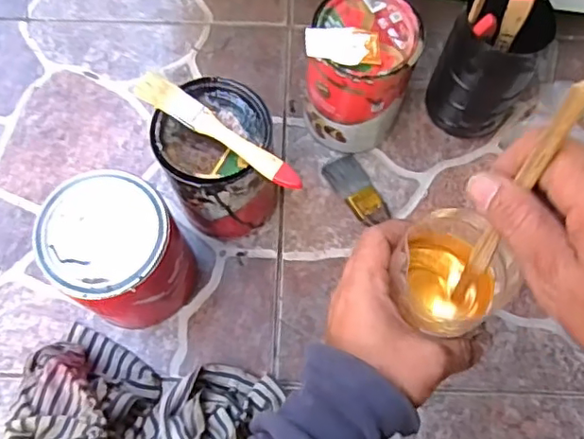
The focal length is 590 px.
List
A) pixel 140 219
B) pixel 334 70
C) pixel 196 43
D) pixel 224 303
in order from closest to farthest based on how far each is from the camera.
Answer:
pixel 140 219
pixel 334 70
pixel 224 303
pixel 196 43

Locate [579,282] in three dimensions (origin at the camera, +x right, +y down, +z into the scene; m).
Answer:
(0.103, 0.023, 0.211)

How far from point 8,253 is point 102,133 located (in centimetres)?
15.9

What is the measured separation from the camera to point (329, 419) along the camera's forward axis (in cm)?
30.7

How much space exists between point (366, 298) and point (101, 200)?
0.811ft

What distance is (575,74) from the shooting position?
0.649 metres

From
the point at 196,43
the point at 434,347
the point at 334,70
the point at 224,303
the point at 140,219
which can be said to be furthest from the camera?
the point at 196,43

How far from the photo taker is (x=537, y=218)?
23.2cm

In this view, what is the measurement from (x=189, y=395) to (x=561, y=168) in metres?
0.378

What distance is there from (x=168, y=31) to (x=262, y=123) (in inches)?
10.71

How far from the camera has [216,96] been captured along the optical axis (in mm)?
505

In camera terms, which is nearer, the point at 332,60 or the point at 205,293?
the point at 332,60

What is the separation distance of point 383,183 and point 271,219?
0.414 ft

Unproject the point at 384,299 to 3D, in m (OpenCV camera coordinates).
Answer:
(0.053, 0.046, 0.341)

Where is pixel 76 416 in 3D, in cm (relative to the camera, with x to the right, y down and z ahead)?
(-17.4, 15.9, 47.2)

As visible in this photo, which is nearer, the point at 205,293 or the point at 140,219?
the point at 140,219

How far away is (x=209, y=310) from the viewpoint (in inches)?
22.31

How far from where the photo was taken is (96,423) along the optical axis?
0.458 meters

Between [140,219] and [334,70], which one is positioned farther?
[334,70]

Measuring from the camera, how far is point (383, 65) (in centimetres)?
51.2

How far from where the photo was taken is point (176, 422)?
478 mm

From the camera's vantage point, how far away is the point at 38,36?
0.694 m

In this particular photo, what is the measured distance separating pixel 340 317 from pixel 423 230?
0.271ft
